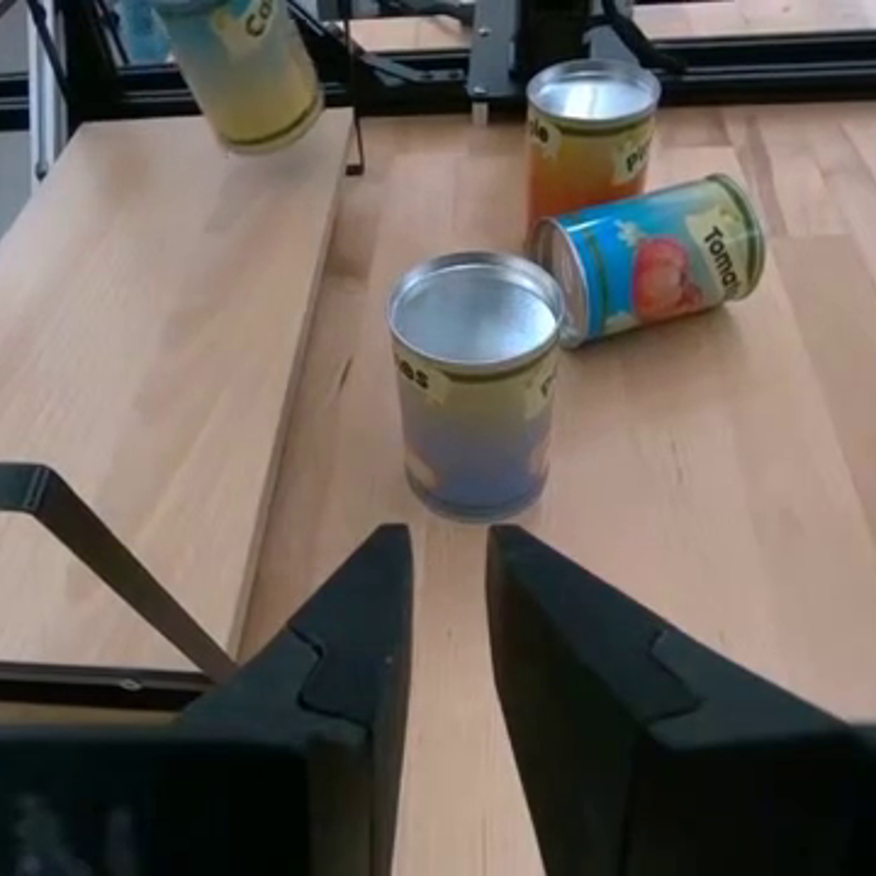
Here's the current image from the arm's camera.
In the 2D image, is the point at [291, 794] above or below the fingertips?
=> In the 2D image, the point at [291, 794] is below the fingertips.
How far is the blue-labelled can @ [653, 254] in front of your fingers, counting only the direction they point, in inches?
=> Looks like 11 inches.
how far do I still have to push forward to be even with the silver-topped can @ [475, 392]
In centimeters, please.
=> Around 19 centimeters forward.
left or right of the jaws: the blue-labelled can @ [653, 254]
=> right
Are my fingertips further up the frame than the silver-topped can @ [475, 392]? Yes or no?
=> No.
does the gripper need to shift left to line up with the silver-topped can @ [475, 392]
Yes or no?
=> no
